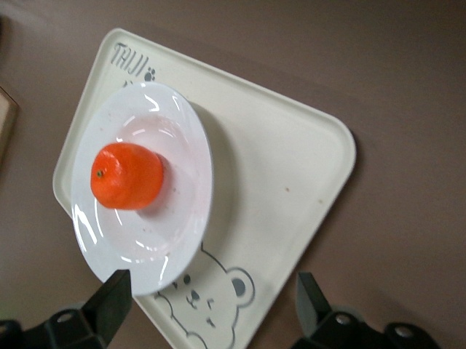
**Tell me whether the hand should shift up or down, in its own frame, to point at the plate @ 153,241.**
down

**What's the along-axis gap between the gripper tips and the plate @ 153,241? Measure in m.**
0.141 m

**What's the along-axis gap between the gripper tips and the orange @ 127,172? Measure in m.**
0.107 m

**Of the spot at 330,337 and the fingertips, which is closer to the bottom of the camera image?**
the spot at 330,337

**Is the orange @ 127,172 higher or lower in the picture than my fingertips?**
higher

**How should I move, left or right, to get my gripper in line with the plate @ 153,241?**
left

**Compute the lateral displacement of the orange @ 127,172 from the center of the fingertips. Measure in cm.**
8.9 cm to the left

